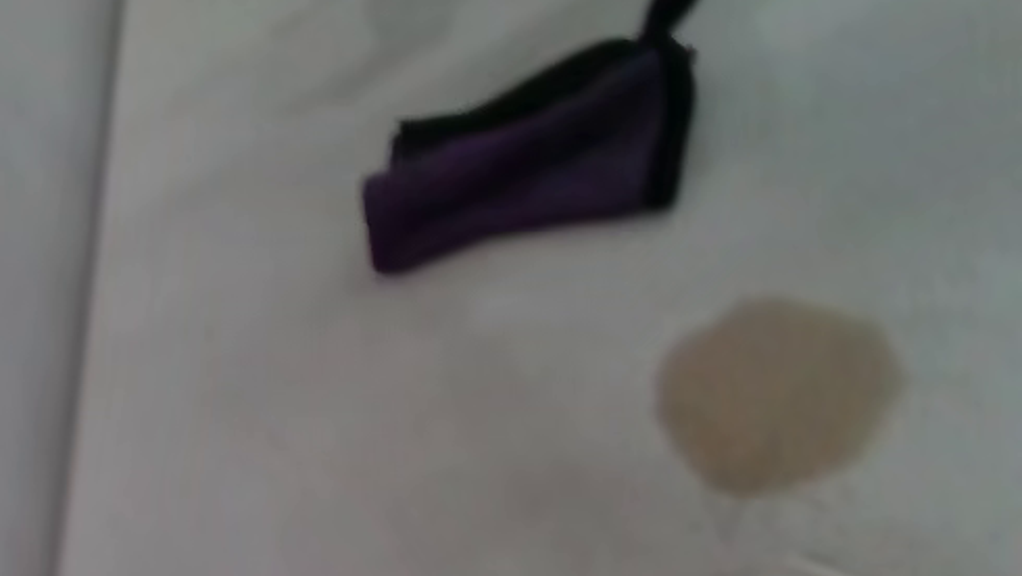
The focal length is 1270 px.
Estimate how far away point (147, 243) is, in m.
0.587
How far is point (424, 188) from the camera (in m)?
0.469
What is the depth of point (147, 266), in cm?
58.1
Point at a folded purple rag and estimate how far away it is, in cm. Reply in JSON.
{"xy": [532, 163], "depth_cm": 45.2}
